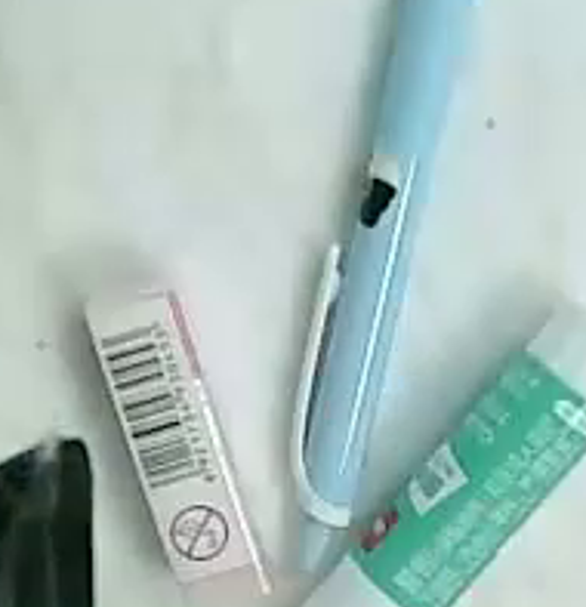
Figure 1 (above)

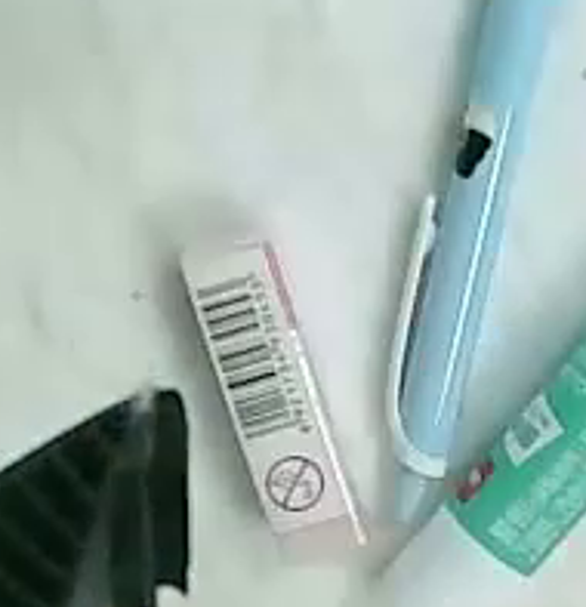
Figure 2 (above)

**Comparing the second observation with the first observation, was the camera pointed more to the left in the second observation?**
yes

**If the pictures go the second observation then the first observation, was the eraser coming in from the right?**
yes

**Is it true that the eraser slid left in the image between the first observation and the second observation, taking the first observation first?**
no

